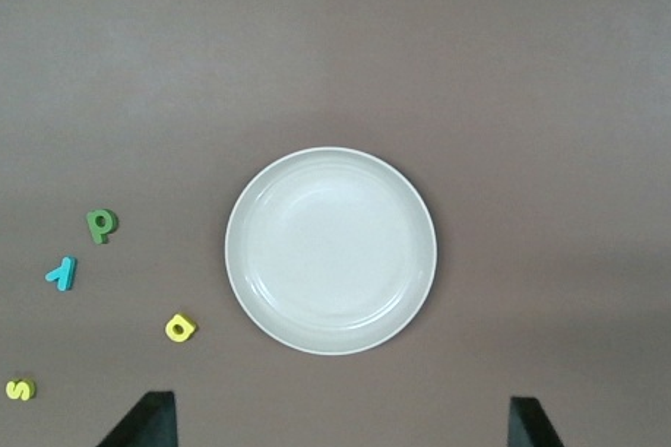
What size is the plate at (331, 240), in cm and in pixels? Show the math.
Actual size ≈ 19.7 cm
Edge pixels: (225, 251), (436, 251)
Apparent size = 436 - 225 = 211 px
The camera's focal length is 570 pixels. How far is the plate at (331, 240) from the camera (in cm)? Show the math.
Depth = focal length * actual size / apparent size = 570 * 19.7 / 211 = 53.2 cm
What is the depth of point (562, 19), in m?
0.524
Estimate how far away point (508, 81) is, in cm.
53.2
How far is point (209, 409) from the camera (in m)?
0.577
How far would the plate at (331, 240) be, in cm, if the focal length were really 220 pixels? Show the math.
Depth = focal length * actual size / apparent size = 220 * 19.7 / 211 = 20.5 cm
